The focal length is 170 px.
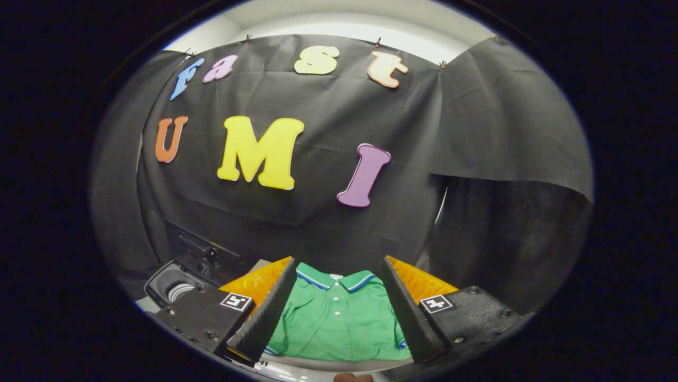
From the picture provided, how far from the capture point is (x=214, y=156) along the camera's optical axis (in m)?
0.589

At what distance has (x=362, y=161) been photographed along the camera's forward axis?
0.648 metres

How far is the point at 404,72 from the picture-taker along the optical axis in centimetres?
59.0

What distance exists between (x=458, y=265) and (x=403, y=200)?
1.196 ft

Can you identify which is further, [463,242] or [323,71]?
[323,71]

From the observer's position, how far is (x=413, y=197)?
638 mm

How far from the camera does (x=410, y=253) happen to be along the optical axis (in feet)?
2.109

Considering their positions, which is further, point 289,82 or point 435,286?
point 289,82

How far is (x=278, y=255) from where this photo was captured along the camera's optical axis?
70.7 cm

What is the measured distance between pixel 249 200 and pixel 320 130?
43.8cm

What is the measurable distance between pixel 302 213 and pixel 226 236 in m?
0.437

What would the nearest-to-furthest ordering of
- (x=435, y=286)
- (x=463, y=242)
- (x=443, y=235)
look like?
(x=435, y=286) < (x=463, y=242) < (x=443, y=235)

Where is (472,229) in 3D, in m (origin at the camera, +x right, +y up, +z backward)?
(0.411, -0.134, -0.419)

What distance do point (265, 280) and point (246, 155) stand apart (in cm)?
66.0

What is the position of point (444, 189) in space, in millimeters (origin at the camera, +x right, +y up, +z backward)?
(404, 17, -600)

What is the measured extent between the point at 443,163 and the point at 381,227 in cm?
39.1

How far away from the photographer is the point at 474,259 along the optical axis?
0.367 metres

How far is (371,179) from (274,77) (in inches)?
27.28

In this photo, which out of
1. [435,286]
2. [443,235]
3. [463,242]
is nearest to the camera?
[435,286]

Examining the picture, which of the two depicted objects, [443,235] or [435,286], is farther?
[443,235]

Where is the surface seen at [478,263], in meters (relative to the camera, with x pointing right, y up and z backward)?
(0.405, -0.246, -0.346)

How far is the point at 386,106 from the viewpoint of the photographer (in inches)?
24.30

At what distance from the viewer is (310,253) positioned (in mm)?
715
